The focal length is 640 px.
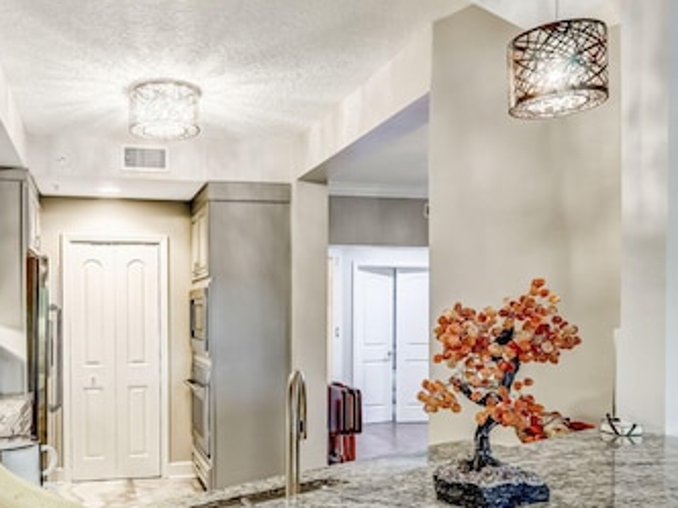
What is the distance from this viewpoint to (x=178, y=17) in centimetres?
271

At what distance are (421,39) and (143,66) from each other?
1.33m

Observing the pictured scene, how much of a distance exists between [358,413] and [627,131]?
330 cm

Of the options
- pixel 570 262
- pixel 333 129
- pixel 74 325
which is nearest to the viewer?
pixel 570 262

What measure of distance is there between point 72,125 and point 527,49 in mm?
3043

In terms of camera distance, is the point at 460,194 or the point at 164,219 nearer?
the point at 460,194

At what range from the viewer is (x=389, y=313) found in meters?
8.05

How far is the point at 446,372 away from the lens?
3058mm

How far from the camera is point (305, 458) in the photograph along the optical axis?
4.39 metres

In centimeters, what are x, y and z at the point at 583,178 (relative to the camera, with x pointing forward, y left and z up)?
(249, -84, 25)

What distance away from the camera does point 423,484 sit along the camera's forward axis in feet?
4.59

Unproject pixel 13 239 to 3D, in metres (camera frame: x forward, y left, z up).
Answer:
(3.78, 2.07, 0.10)

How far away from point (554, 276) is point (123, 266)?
3.70m

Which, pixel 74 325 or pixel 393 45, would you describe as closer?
pixel 393 45

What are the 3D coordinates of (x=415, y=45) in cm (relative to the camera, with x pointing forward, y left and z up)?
(310, -32, 93)

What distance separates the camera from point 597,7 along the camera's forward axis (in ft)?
7.52

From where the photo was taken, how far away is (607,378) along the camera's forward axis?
2.38 m

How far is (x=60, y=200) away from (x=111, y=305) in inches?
37.6

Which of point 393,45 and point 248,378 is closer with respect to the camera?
point 393,45

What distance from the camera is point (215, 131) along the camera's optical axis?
4.38 m

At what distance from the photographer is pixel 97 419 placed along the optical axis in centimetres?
492

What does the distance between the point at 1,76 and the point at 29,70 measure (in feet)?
0.47

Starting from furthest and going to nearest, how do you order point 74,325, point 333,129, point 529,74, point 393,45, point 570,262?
point 74,325 → point 333,129 → point 393,45 → point 570,262 → point 529,74
